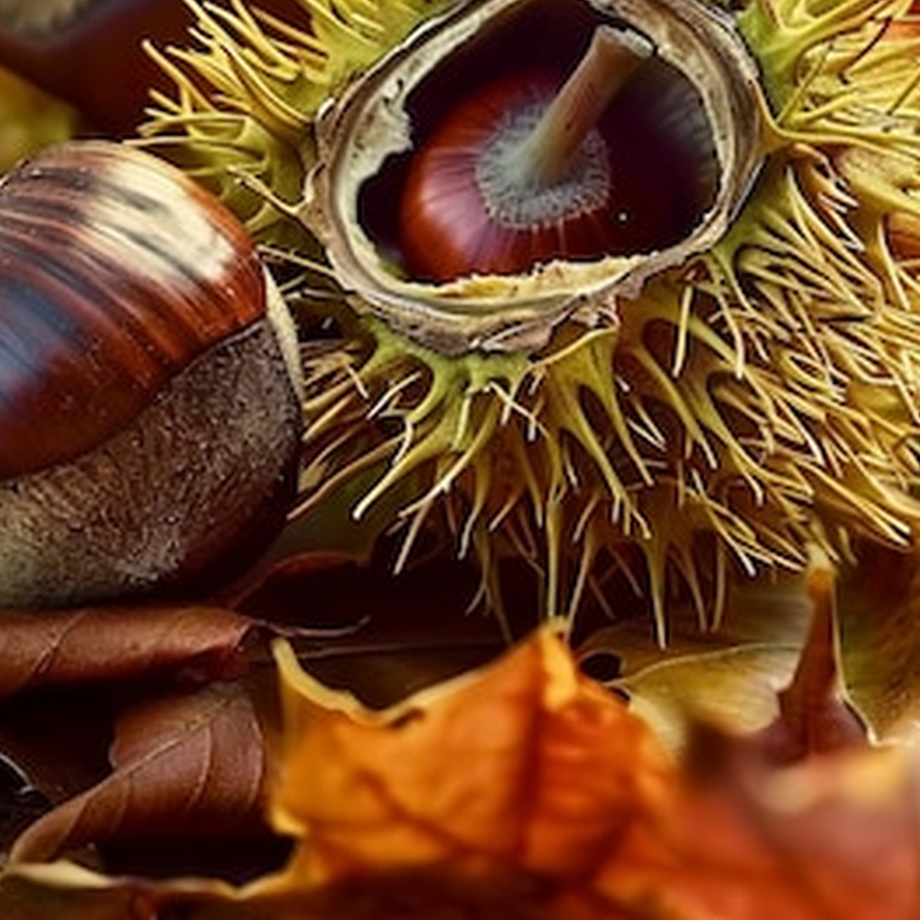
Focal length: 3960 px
The longest side of the thin stick is approximately 1.2cm.
The real width of the thin stick is roughly 0.3cm.
